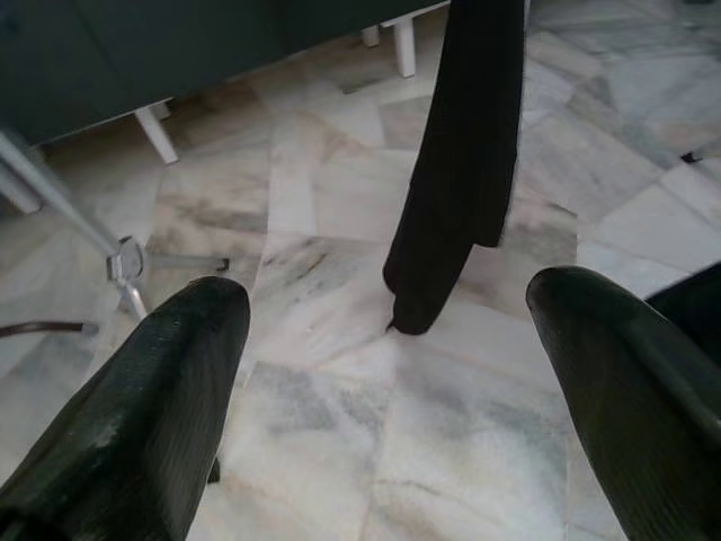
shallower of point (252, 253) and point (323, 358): Point (323, 358).
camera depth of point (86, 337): 92.6 cm.
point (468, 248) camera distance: 62.5 cm.
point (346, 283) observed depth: 90.1 cm.
